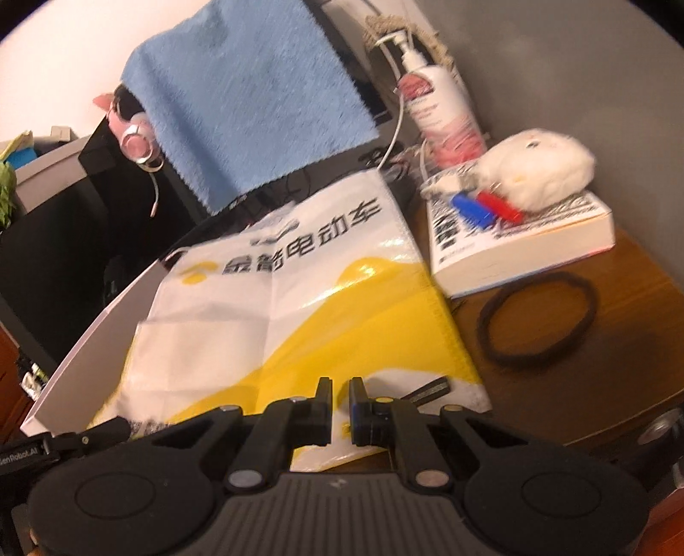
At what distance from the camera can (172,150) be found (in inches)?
16.50

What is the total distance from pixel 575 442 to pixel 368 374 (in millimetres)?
116

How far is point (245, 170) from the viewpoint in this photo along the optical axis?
1.602 ft

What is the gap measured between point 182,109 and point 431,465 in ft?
1.909

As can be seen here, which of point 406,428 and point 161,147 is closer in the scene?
point 406,428

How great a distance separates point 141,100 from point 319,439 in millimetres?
590

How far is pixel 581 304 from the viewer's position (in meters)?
0.136

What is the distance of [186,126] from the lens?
418mm

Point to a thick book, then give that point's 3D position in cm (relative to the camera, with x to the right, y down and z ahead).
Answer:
(526,243), at (11.0, -4.0, 16.3)

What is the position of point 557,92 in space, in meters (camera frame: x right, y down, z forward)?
(0.171, -0.173, 0.160)

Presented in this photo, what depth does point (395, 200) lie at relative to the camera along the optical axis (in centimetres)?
32.0

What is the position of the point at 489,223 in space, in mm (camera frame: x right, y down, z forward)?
(98, -58, 187)

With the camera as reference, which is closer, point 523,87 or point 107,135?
point 523,87

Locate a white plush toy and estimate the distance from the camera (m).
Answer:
[538, 167], 0.150 m

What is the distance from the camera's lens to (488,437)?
0.072m

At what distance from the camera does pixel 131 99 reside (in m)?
0.373

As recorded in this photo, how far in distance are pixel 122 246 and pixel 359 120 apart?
57.3 centimetres

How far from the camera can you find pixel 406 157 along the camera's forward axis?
41.8 cm

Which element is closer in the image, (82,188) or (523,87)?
(523,87)

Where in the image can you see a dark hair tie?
[538,324]
